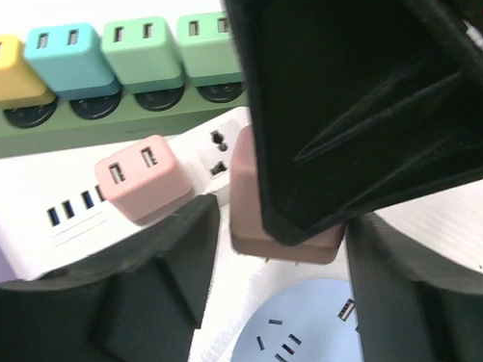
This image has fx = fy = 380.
If the arm must stay on the far side of the pink plug cube located at x=143, y=178 from the yellow plug located at x=10, y=85, which side of the pink plug cube located at x=143, y=178 should it be on, right or left?
a) left
b) right
b)
If the arm must grab whichever item is horizontally nearer the right edge of the image, which does it take, the pink plug cube located at x=143, y=178 or the yellow plug located at x=10, y=85?
a) the pink plug cube
b) the yellow plug
a)
